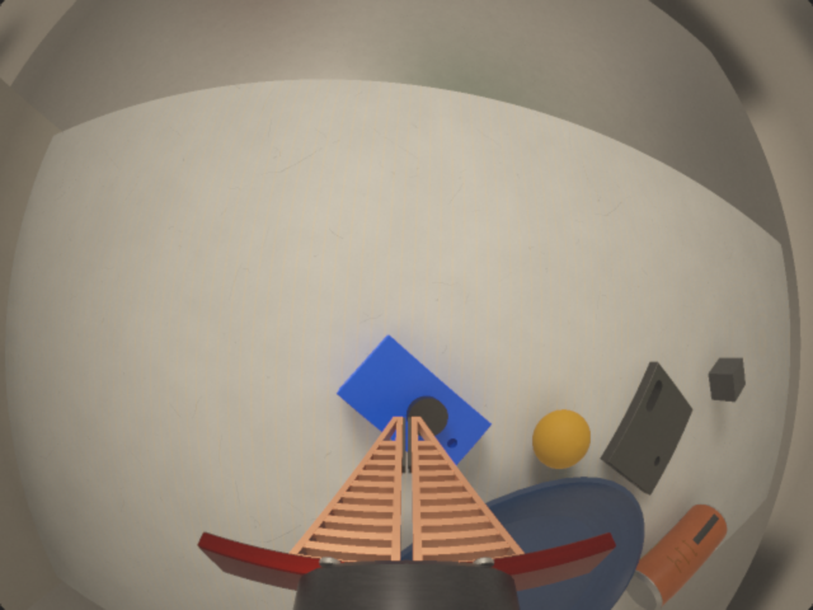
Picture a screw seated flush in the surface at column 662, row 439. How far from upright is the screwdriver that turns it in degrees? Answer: 0
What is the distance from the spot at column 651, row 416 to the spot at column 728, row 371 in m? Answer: 0.136
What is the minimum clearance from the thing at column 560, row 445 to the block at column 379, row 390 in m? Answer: 0.034
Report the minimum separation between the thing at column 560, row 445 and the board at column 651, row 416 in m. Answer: 0.047
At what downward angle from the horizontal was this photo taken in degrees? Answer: 80
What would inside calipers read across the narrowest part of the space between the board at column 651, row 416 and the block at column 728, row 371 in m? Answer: 0.058
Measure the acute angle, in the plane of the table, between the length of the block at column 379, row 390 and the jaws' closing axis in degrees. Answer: 42
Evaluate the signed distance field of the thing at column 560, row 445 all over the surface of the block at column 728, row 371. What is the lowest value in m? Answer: 0.216
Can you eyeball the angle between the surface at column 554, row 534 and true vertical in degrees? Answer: 90
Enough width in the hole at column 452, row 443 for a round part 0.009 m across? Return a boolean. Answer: False
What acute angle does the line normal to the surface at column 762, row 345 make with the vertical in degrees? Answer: 0
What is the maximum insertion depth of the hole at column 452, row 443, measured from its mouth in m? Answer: 0.006
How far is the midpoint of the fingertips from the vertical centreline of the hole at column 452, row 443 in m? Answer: 0.039
